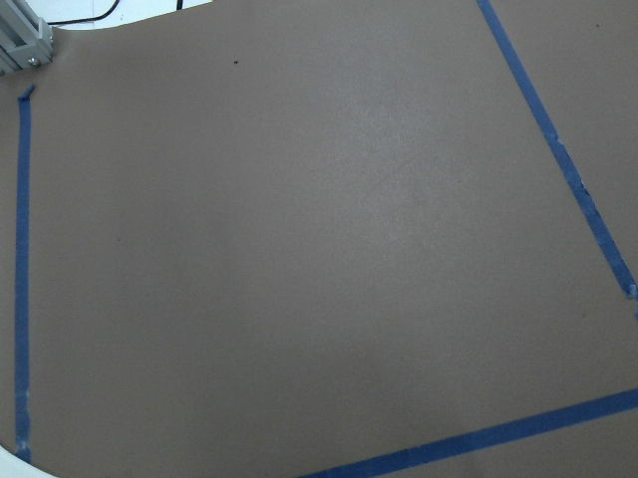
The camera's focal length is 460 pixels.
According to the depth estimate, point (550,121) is 33.9 centimeters from the camera.
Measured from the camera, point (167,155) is 36.2 centimeters away.
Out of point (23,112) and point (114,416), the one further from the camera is point (23,112).
